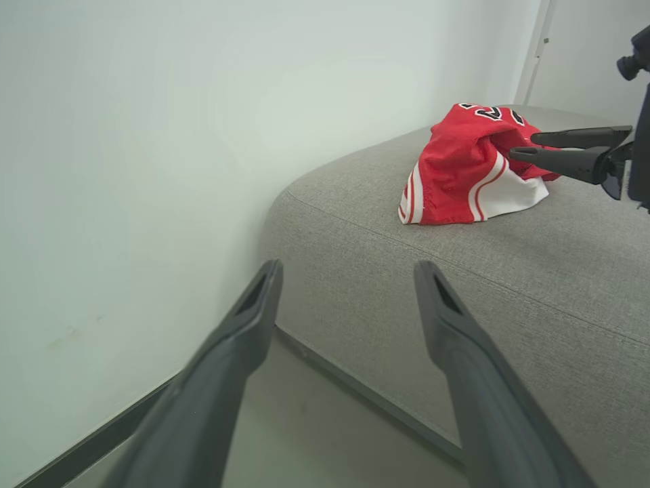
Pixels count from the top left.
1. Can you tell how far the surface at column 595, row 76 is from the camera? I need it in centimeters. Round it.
approximately 93 centimeters
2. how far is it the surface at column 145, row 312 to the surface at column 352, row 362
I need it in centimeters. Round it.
approximately 28 centimeters
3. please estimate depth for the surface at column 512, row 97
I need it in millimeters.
approximately 1128 millimeters
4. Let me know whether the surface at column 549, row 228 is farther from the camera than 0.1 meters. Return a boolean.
true
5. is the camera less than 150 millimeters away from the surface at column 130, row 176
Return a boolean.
false
